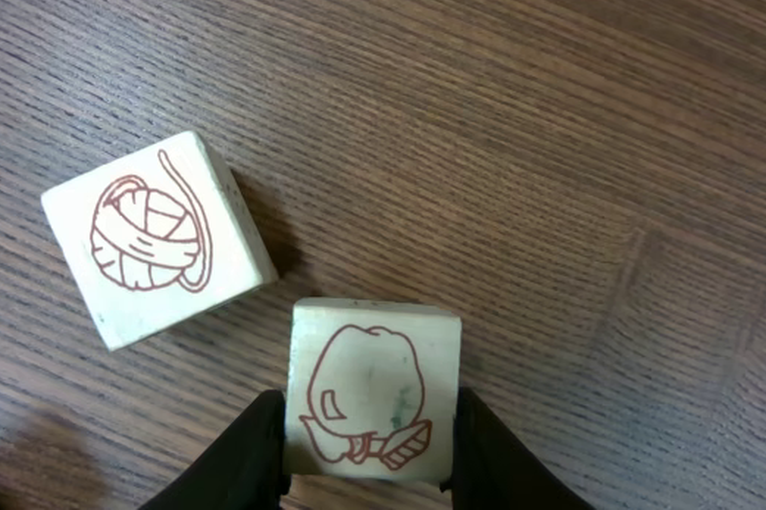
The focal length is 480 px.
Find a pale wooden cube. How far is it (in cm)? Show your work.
Position in the image: (158, 237)
Opposite edges: (122, 158), (193, 315)
Apparent span = √((193 - 122)² + (315 - 158)²) = 172 px
True span ≈ 3.0 cm
Depth = focal length × true span / apparent span = 480 × 3.0 / 172 = 8.4 cm
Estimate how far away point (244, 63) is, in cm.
11.5
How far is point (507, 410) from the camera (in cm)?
11.7
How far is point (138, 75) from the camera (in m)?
0.113
